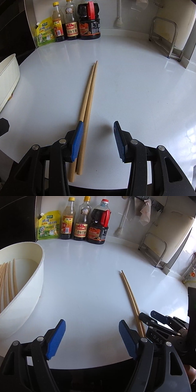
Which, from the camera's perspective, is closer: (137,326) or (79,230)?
(137,326)

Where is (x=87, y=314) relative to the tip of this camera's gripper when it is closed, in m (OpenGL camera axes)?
(-0.013, -0.002, -0.055)

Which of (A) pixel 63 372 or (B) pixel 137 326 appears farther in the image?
(B) pixel 137 326

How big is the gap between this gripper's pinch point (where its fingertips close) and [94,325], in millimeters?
49

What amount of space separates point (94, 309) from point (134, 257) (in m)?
0.41

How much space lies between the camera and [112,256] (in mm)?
375

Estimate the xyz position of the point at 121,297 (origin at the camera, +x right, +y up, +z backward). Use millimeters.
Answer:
(62, -8, -237)

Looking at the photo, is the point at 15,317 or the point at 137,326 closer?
the point at 15,317

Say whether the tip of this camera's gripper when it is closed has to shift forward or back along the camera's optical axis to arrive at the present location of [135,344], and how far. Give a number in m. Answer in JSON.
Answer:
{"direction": "back", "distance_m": 0.061}

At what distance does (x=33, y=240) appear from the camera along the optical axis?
13.46 inches

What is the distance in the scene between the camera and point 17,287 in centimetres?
14.9

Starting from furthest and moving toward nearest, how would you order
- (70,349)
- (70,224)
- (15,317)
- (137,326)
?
1. (70,224)
2. (137,326)
3. (70,349)
4. (15,317)

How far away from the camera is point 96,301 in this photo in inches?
8.25

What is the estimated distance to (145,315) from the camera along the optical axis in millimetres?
183

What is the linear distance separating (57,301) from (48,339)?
4.99 inches

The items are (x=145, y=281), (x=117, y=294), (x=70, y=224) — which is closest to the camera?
(x=117, y=294)

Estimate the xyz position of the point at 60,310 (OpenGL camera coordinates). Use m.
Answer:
(-0.076, -0.034, -0.172)

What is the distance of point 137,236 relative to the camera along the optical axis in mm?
508

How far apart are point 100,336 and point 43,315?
0.12 metres

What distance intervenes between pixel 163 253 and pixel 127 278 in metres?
0.32

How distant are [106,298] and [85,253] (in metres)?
0.22

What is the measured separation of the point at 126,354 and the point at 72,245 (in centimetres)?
45.0

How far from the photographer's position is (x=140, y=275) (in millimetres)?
335

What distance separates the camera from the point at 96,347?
5.72 inches

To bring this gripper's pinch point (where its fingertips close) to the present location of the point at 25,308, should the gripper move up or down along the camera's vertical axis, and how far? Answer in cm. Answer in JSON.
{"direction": "up", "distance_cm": 1.8}

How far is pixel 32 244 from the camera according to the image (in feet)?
0.59

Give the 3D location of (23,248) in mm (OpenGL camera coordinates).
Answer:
(-223, 144, -189)
